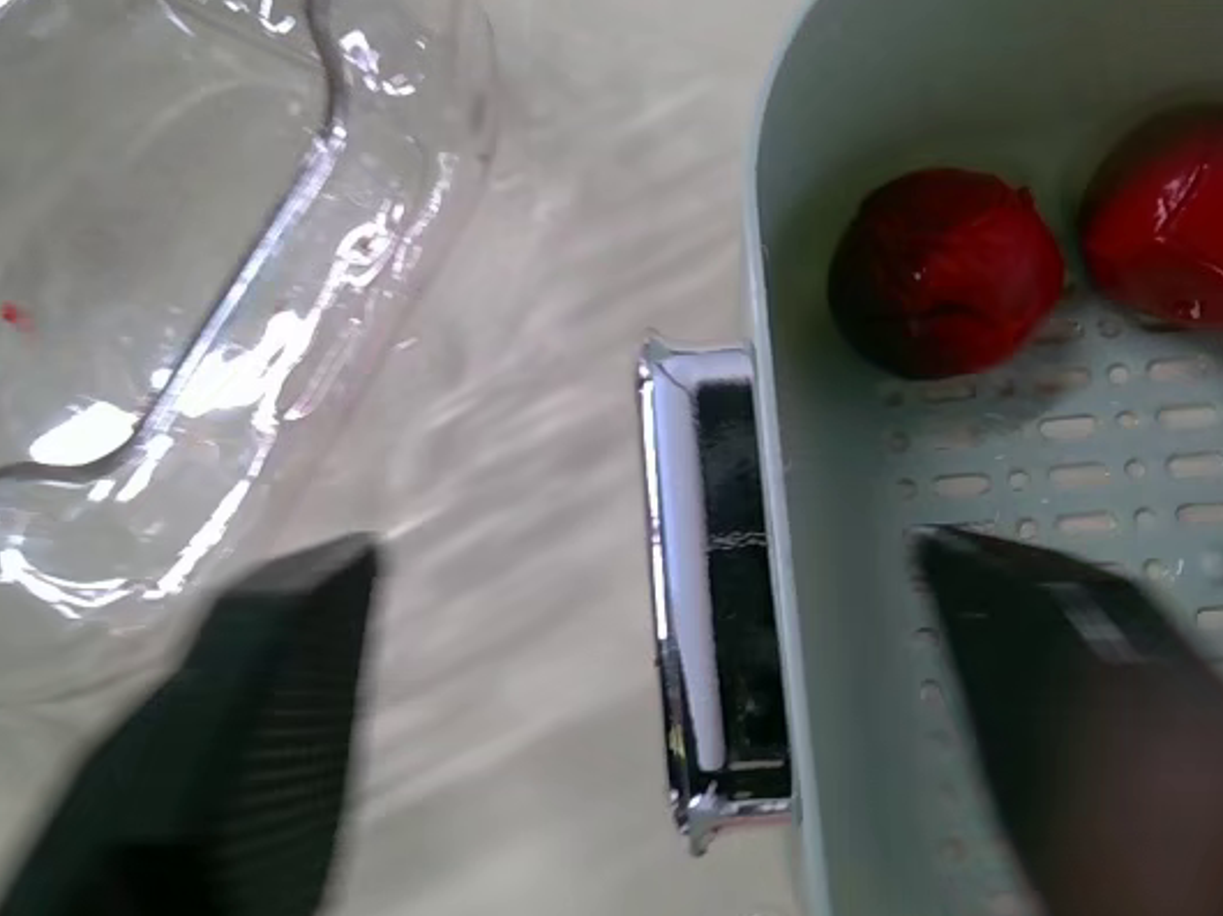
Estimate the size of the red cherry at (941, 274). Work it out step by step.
Physical span ≈ 3.1 cm
Opposite edges: (891, 183), (993, 366)
Span in the image = √((993 - 891)² + (366 - 183)²) = 210 px
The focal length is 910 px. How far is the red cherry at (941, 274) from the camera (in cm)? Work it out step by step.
Distance from the camera = focal length × physical span / span in the image = 910 × 3.1 / 210 = 13.4 cm
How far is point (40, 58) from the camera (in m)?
0.176
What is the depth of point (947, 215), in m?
0.126
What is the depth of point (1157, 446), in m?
0.139
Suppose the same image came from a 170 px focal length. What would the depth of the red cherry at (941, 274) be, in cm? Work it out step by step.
Distance from the camera = focal length × physical span / span in the image = 170 × 3.1 / 210 = 2.5 cm
